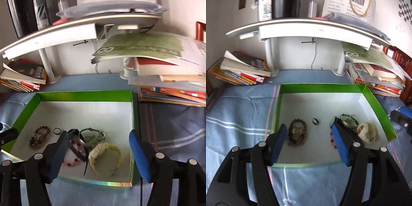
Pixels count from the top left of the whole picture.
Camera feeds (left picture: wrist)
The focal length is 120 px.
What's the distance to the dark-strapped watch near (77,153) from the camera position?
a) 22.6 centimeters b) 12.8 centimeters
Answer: a)
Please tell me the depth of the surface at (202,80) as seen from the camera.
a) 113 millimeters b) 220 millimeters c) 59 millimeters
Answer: b)
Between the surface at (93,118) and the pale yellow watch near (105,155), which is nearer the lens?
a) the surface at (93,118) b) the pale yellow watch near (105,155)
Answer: b)
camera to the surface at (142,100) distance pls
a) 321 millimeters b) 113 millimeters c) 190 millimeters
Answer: a)
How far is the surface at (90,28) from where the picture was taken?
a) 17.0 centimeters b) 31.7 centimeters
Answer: a)
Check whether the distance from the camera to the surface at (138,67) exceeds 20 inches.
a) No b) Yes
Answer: a)
